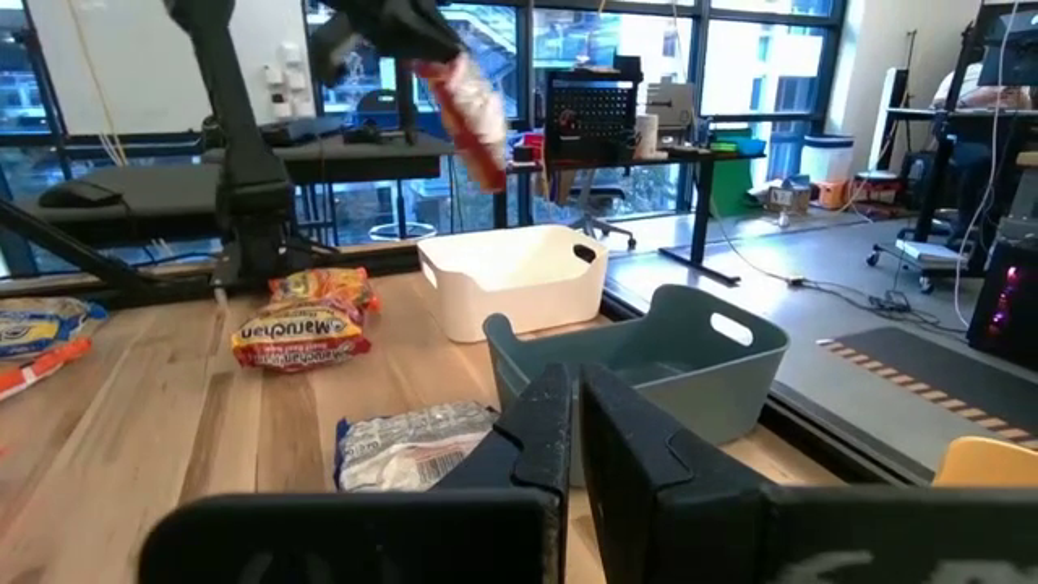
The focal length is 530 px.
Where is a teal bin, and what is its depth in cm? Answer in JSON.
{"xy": [698, 354], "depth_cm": 46.3}
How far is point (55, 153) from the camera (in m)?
2.61
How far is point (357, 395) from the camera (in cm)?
45.4
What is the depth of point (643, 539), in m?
0.06
